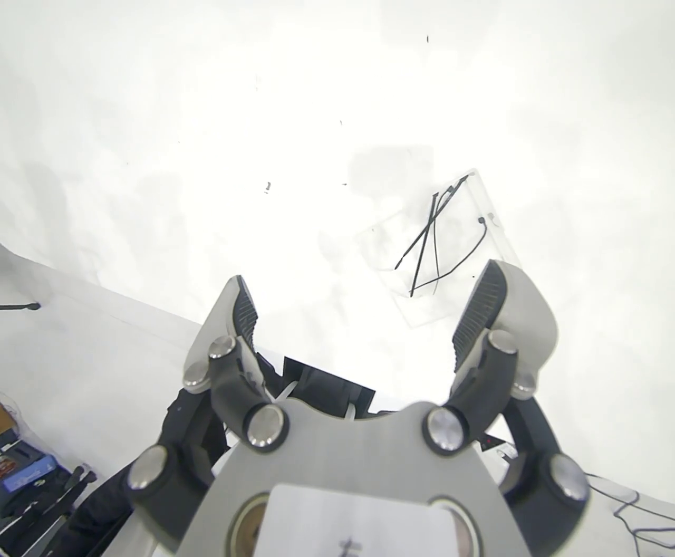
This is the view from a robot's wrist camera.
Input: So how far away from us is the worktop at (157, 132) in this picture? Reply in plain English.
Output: From where the picture was taken, the worktop at (157, 132) is about 23.3 centimeters away.
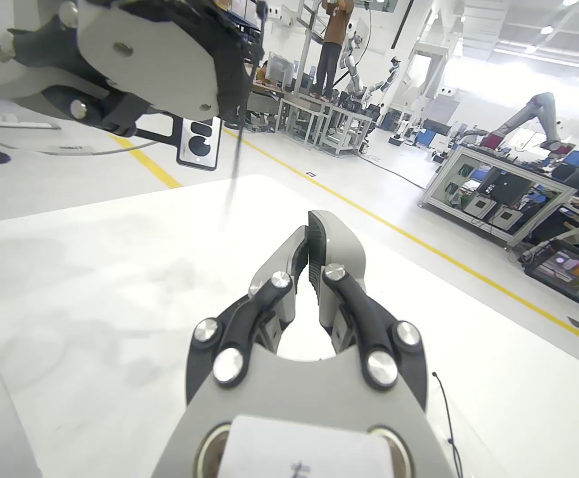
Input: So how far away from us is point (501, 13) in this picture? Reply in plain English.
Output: From where the picture was taken, point (501, 13) is about 429.8 centimeters away.
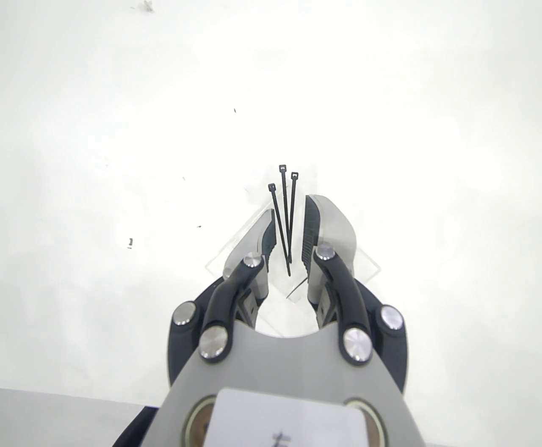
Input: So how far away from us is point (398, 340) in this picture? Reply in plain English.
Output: From where the picture was taken, point (398, 340) is about 6.2 centimeters away.
